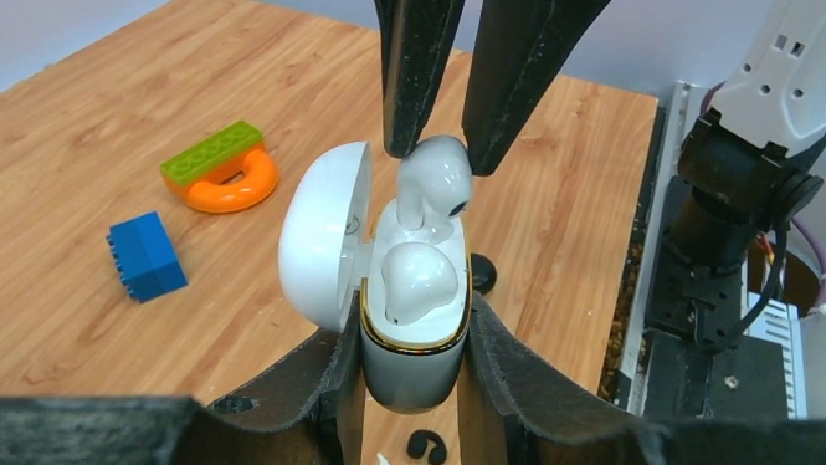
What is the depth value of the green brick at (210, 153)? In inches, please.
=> That's 19.8 in.
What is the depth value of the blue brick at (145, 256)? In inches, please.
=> That's 16.3 in.
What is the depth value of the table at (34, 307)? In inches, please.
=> That's 16.3 in.
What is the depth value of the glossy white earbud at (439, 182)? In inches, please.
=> That's 4.6 in.
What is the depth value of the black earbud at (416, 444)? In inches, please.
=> That's 13.7 in.
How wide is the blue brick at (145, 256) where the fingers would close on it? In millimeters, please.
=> Somewhere near 43 mm.
